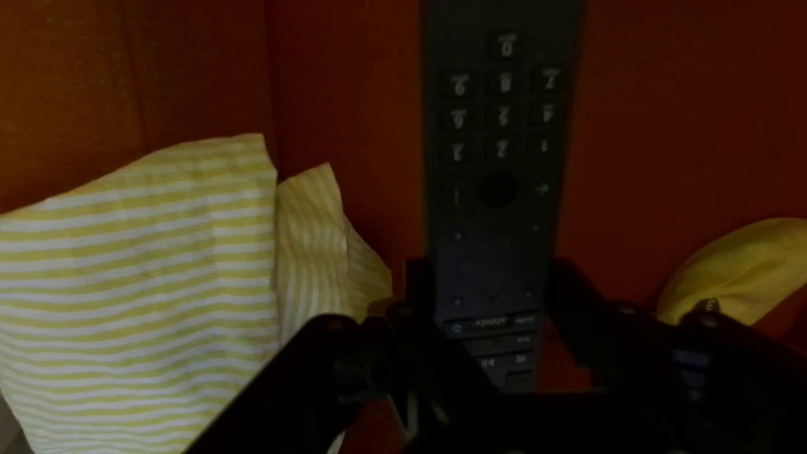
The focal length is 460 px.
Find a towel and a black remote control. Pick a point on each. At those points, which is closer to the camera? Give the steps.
Towel: pixel (172, 265), depth ≈ 19.8 cm
Black remote control: pixel (500, 43), depth ≈ 12.1 cm
Comparison: 12.1 < 19.8
Closer: black remote control
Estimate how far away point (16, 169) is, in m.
0.178
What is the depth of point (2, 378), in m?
0.213
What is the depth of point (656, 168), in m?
0.406
